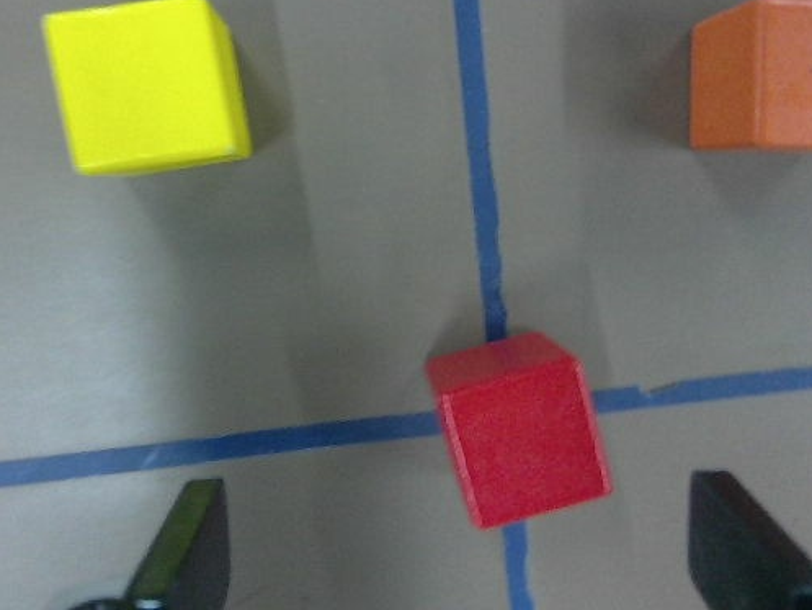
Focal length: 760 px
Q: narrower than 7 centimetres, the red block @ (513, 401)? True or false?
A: True
